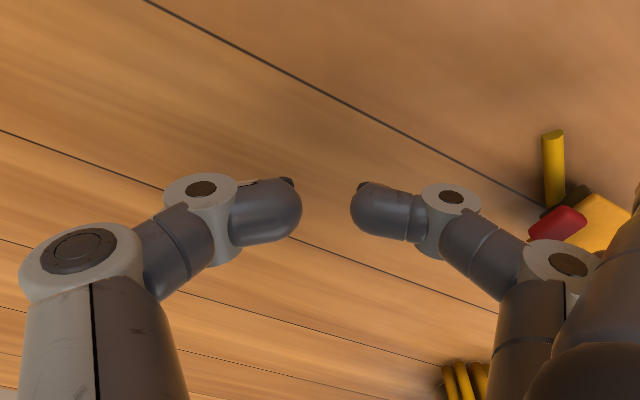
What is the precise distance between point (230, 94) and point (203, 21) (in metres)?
0.03

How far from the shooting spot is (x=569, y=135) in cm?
18.3

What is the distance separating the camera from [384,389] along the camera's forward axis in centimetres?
40.5

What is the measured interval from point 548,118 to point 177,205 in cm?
17.5

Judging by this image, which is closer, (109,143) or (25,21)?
(25,21)

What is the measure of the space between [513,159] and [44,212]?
283mm

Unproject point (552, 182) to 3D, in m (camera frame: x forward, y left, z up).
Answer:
(0.196, -0.127, 0.010)

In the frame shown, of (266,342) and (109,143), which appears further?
(266,342)

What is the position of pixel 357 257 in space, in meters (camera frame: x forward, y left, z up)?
(0.251, -0.026, -0.040)

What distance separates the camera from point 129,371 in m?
0.07

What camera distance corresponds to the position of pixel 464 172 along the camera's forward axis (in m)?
0.20

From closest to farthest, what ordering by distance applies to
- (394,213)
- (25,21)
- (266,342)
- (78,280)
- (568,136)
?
1. (78,280)
2. (394,213)
3. (25,21)
4. (568,136)
5. (266,342)

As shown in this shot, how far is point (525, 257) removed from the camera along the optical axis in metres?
0.10

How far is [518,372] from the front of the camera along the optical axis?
76mm

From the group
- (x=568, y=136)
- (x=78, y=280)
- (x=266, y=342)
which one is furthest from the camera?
(x=266, y=342)

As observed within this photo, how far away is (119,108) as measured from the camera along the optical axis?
17.9 centimetres

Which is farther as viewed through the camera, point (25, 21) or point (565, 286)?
point (25, 21)

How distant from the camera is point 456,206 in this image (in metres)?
0.12

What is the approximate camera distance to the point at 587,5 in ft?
0.47

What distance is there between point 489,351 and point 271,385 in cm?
23.3

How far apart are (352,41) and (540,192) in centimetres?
14.1

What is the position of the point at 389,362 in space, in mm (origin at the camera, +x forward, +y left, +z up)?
(359, -69, -162)

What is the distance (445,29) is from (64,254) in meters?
0.16
